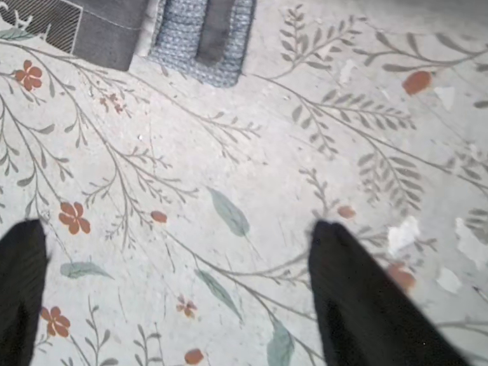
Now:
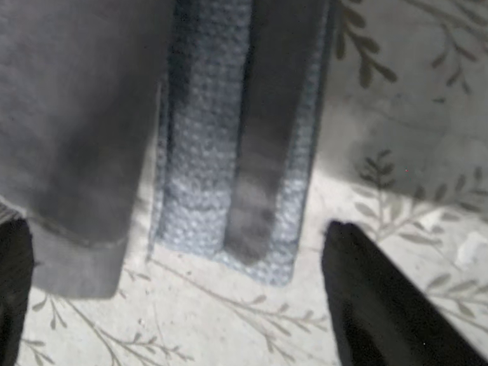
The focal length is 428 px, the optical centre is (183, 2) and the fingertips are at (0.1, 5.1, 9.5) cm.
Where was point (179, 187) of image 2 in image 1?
[172, 12]
